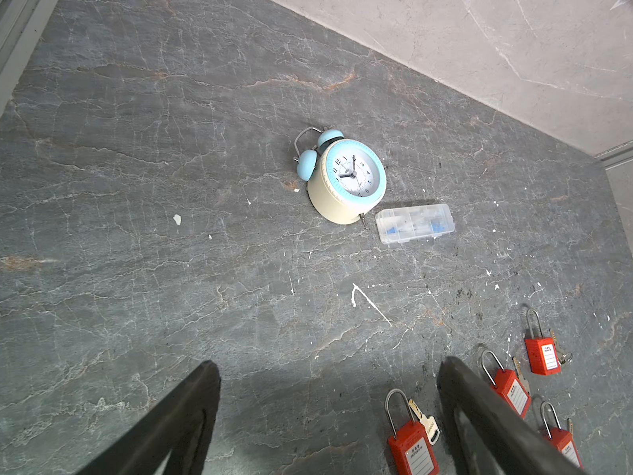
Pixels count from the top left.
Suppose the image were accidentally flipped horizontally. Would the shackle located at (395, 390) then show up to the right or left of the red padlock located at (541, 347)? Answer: right
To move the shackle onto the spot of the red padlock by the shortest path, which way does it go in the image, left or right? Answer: right
